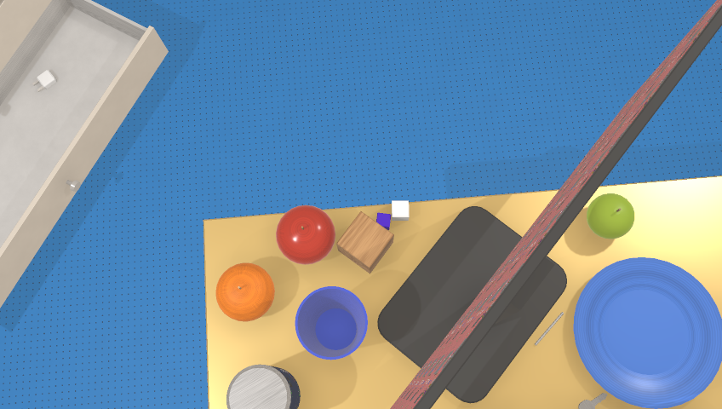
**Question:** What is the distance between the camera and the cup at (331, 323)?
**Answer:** About 92.4 centimetres.

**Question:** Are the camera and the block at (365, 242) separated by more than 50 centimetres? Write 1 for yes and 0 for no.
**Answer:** 1

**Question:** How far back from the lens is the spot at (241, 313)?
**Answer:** 87.6 centimetres.

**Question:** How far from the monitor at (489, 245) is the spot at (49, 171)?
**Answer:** approx 123.7 centimetres

